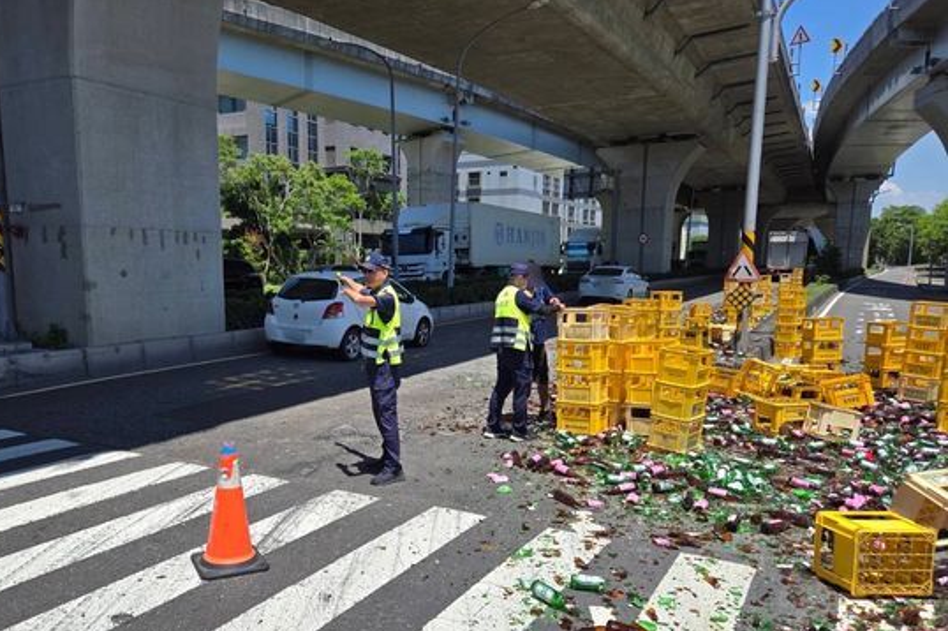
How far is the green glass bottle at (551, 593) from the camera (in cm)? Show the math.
Edges: (530, 584), (567, 607)
Physical span ≈ 26.0 cm
Span in the image = √((567 - 530)² + (607 - 584)²) = 44 px
Focal length ≈ 730 px
Distance = focal length · physical span / span in the image = 730 · 26.0 / 44 = 431.4 cm
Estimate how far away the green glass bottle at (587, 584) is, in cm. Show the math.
Edges: (569, 581), (605, 585)
Physical span ≈ 22.4 cm
Span in the image = √((605 - 569)² + (585 - 581)²) = 36 px
Distance = focal length · physical span / span in the image = 730 · 22.4 / 36 = 454.2 cm
